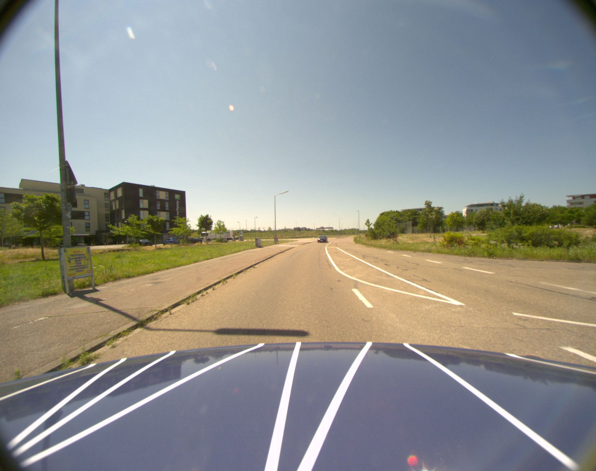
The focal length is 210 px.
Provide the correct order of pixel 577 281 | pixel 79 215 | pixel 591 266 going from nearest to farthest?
pixel 577 281
pixel 591 266
pixel 79 215

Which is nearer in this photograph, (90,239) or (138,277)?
(138,277)

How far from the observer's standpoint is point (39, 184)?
5073 cm

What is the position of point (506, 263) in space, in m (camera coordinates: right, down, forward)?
(12.06, 1.48, 12.16)

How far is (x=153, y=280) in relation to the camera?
26.9 feet

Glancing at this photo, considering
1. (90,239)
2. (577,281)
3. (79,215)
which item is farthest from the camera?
(90,239)

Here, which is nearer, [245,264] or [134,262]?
[245,264]

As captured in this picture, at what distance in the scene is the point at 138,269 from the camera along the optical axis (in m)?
9.49

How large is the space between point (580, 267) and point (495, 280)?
723 centimetres

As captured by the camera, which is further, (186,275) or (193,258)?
(193,258)

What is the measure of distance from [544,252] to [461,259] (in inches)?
156

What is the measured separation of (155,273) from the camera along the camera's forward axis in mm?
9129

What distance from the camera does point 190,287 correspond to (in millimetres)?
6652

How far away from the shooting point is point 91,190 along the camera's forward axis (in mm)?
58113

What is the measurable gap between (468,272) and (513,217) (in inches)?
401

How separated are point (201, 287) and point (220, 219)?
164 feet

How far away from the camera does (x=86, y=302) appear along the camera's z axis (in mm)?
5471

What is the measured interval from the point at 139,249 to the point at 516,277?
32.4 m

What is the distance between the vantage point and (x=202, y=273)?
933 cm

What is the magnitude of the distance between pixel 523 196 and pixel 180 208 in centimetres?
7306

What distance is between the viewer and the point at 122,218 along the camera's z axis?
182 feet

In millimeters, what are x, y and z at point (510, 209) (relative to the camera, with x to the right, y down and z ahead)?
(15409, -2033, 15266)

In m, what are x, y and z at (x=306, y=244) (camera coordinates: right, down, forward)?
(1.26, 1.10, 34.62)
